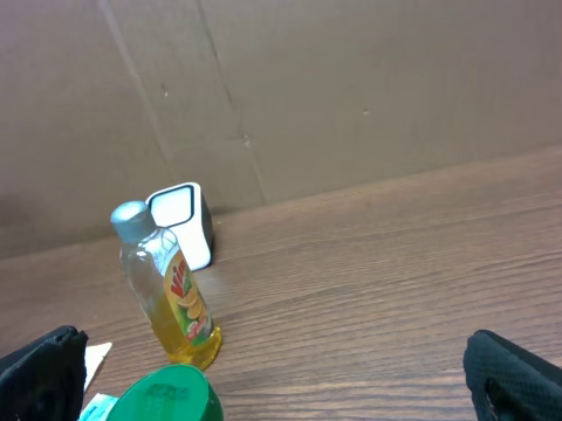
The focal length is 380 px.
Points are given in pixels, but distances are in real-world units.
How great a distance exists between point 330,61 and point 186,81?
0.220 m

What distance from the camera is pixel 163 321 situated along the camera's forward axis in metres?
0.331

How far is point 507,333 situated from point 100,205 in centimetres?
67.2

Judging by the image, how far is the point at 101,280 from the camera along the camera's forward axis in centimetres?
58.3

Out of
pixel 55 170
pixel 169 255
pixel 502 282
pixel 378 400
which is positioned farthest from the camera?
pixel 55 170

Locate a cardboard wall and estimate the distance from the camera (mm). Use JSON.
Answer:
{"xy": [383, 95], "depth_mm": 554}

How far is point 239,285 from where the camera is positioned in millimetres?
463

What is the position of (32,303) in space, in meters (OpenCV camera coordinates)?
(-0.378, 0.142, 0.576)

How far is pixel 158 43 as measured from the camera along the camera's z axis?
0.562m

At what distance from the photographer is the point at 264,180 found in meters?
0.642

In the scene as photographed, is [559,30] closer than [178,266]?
No

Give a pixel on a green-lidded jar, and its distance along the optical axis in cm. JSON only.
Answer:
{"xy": [166, 395], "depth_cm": 23.0}

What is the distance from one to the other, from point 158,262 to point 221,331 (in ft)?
0.401

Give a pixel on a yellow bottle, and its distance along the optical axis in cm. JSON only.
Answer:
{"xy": [172, 291], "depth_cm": 32.2}

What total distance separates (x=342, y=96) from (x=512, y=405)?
20.87 inches

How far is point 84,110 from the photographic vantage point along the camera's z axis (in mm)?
627

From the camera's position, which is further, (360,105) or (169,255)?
(360,105)

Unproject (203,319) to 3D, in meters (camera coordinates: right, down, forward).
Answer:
(-0.072, 0.101, 0.351)

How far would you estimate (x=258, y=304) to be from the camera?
0.419 meters

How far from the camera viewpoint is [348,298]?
38.5cm
